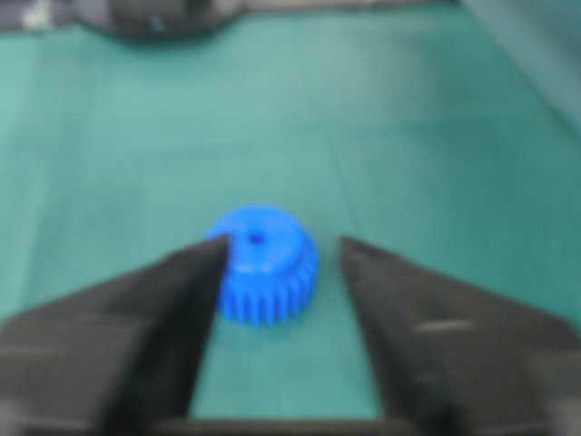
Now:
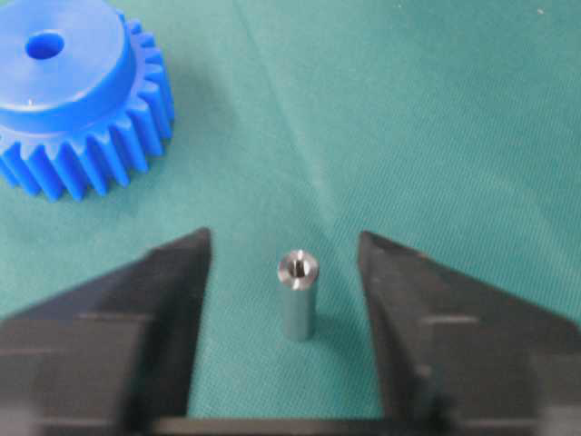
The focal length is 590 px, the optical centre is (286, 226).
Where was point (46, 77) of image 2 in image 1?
[255, 254]
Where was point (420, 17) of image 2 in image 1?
[471, 238]
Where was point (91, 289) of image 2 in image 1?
on the gripper
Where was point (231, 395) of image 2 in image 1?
out of view
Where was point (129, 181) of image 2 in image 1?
[285, 318]
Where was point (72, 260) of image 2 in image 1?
[249, 361]
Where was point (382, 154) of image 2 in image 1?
hidden
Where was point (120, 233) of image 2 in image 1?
[278, 349]
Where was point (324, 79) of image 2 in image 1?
hidden
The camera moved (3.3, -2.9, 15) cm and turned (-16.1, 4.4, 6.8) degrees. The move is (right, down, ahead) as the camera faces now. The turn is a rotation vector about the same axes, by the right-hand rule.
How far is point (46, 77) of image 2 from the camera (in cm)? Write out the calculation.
Same point in image 1: (255, 254)
Lens distortion: small
Without the rotation = (255, 254) rotated by (16.1, -4.4, -6.8) degrees = (201, 92)
Parallax in x = 201 − 46 = 155 px
Pixels from centre = 201 − 286 = -85 px
Depth = (focal length × move right − pixels from centre × move ahead) ÷ parallax = (590 × 3.3 − (-85) × 15) ÷ 155 = (1947 − (-1275)) ÷ 155 = 3222 ÷ 155 = 20.8 cm
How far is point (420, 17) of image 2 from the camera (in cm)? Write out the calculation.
Same point in image 1: (471, 238)
Lens distortion: small
Without the rotation = (471, 238) rotated by (16.1, -4.4, -6.8) degrees = (418, 50)
Parallax in y = 50 − 17 = 33 px
Pixels from centre = 50 − 226 = -176 px
Depth = (focal length × move down − pixels from centre × move ahead) ÷ parallax = (590 × (-2.9) − (-176) × 15) ÷ 33 = (-1711 − (-2640)) ÷ 33 = 929 ÷ 33 = 28.2 cm
